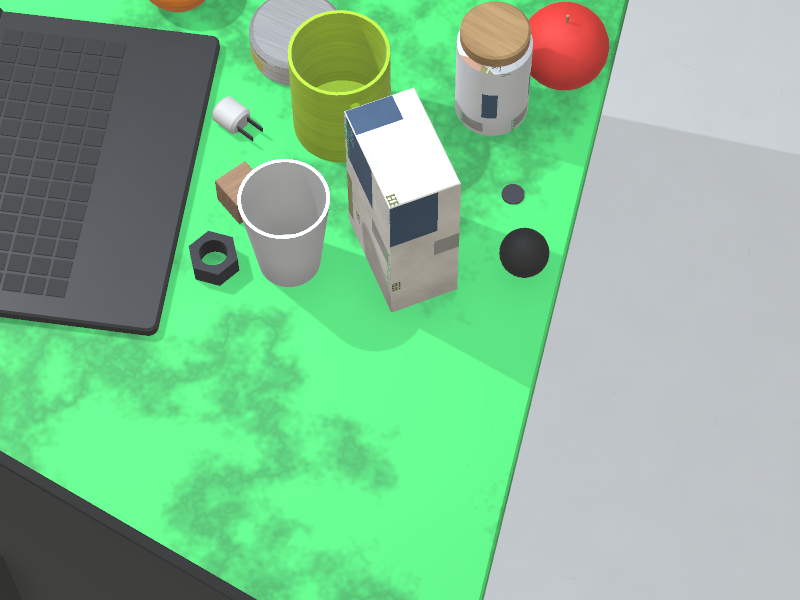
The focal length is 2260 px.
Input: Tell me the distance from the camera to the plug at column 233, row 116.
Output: 7 ft
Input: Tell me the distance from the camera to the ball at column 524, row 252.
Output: 6 ft
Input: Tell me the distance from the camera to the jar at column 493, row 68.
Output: 6 ft
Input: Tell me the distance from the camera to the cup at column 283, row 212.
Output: 6 ft
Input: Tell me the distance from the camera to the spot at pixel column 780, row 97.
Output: 9 ft
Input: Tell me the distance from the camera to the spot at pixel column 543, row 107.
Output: 7 ft
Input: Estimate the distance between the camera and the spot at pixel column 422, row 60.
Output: 7 ft
